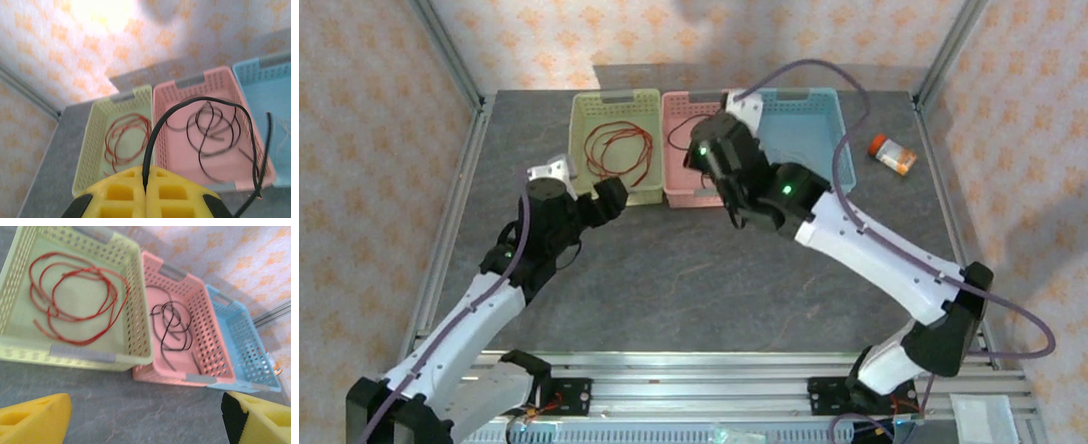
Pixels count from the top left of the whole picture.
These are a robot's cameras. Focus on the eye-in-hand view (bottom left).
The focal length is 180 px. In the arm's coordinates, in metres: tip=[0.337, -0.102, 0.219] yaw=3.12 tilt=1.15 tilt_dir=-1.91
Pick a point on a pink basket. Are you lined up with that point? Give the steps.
Pink basket: at (207, 330)
Spot straight below the gripper: (58, 434)
Gap right in the picture ≈ 0.285 m
Gap up in the picture ≈ 0.243 m
Picture right, in the arm's axes = (cos(yaw), sin(yaw)) = (cos(3.12), sin(3.12)) = (-1.000, 0.022)
Picture up, in the arm's axes = (-sin(yaw), cos(yaw)) = (-0.022, -1.000)
Move = gap right × picture right + gap up × picture up = 0.285 × (-1.000, 0.022) + 0.243 × (-0.022, -1.000) = (-0.290, -0.237) m
Target = tip + move = (0.337, -0.102) + (-0.290, -0.237) = (0.047, -0.339) m
Distance to move = √((-0.290)² + (-0.237)²) = 0.375 m
Lined up (within 0.02 m)? 0.375 ≥ 0.02, so no
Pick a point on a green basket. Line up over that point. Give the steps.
Green basket: at (82, 354)
Spot straight below the gripper: (58, 434)
Gap right in the picture ≈ -0.012 m (as if seen from straight overhead; perspective puts the point's pixel right of the landing spot)
Gap up in the picture ≈ 0.077 m
Picture right, in the arm's axes = (cos(yaw), sin(yaw)) = (cos(3.12), sin(3.12)) = (-1.000, 0.022)
Picture up, in the arm's axes = (-sin(yaw), cos(yaw)) = (-0.022, -1.000)
Move = gap right × picture right + gap up × picture up = -0.012 × (-1.000, 0.022) + 0.077 × (-0.022, -1.000) = (0.010, -0.077) m
Target = tip + move = (0.337, -0.102) + (0.010, -0.077) = (0.347, -0.179) m
Distance to move = √(0.010² + (-0.077)²) = 0.078 m
Already lined up (within 0.02 m)? 0.078 ≥ 0.02, so no
